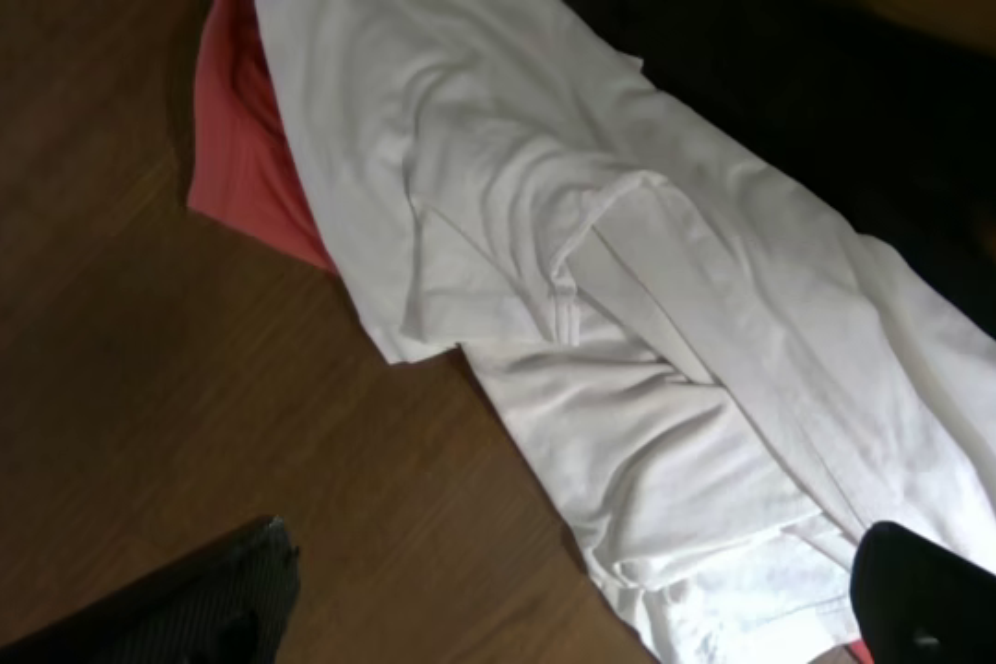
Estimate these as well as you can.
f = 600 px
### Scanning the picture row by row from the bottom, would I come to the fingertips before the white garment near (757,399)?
Yes.

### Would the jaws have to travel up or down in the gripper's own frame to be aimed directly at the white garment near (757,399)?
Down.

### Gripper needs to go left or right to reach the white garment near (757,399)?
Right.

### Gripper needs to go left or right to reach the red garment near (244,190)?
Left.

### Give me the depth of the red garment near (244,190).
Roughly 288 mm.

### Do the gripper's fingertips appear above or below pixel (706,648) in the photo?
Above.

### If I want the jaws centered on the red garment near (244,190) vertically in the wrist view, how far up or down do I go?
Up by 13 mm.

